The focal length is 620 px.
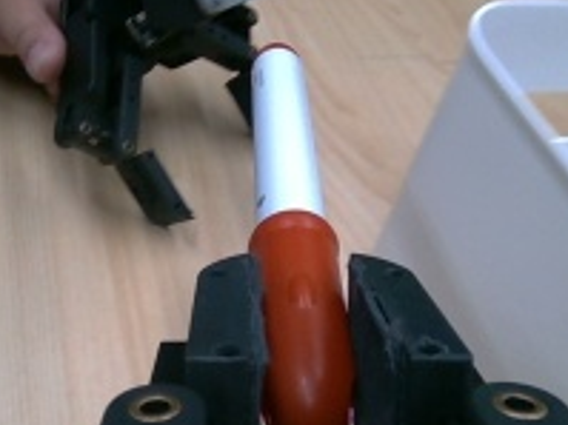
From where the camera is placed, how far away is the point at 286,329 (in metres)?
0.097

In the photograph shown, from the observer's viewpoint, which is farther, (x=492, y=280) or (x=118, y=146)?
(x=118, y=146)

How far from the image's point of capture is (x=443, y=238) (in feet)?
0.708

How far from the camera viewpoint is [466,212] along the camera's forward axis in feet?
0.662

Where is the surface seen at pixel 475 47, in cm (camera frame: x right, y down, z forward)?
(5.7, -4.9, 19.5)

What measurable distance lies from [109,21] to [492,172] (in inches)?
7.32

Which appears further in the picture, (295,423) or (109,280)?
(109,280)

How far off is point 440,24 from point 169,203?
0.345 meters

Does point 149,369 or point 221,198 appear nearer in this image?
point 149,369

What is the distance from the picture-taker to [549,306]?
16.9 cm

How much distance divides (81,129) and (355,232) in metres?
0.153

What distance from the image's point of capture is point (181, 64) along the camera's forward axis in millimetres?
352

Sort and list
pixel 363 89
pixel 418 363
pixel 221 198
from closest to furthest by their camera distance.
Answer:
pixel 418 363 → pixel 221 198 → pixel 363 89

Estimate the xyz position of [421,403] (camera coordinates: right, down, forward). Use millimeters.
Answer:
(16, 23, 74)

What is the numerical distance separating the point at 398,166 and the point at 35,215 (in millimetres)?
215

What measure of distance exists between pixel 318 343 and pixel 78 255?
0.217 meters

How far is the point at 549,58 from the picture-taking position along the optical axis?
244mm

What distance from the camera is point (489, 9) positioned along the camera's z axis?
8.27 inches

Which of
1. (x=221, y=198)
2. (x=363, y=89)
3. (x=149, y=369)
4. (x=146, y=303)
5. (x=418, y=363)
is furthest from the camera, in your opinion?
(x=363, y=89)

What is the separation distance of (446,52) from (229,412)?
0.477 meters

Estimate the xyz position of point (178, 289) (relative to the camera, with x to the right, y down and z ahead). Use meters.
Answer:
(-0.050, 0.036, 0.287)

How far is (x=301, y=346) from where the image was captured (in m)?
0.095

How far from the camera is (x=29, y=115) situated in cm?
34.7
